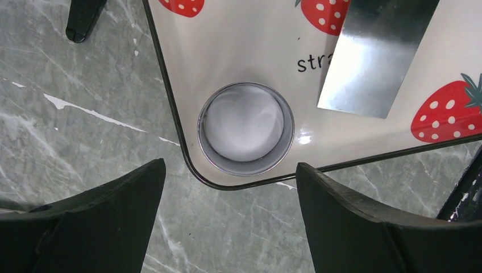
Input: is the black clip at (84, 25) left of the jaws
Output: Yes.
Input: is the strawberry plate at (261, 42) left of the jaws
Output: No.
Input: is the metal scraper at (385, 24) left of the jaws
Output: No.
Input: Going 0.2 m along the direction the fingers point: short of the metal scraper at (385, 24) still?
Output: No.
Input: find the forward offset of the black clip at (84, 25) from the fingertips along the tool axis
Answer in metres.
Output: Around 0.131 m.
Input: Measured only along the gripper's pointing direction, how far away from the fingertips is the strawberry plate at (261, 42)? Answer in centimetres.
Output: Around 13.0 cm.
